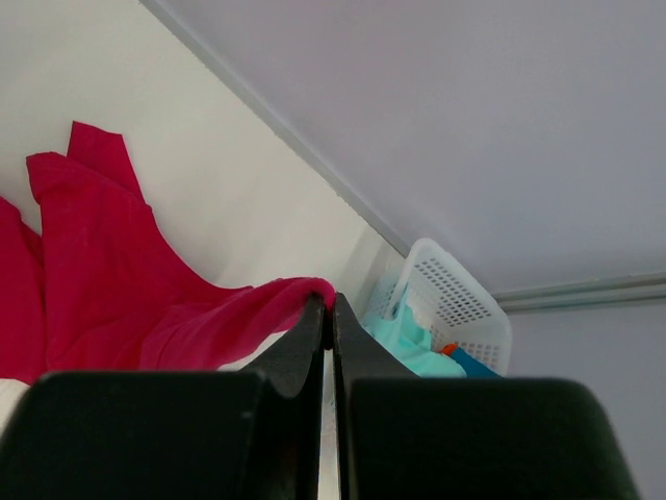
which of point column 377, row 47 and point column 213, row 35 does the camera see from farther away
Point column 213, row 35, it's more distant.
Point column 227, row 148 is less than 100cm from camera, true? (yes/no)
Yes
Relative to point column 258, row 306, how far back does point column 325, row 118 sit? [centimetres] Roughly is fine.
Something like 40cm.
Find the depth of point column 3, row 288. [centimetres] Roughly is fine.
Its depth is about 36cm.
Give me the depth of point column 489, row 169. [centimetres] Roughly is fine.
About 53cm from the camera.
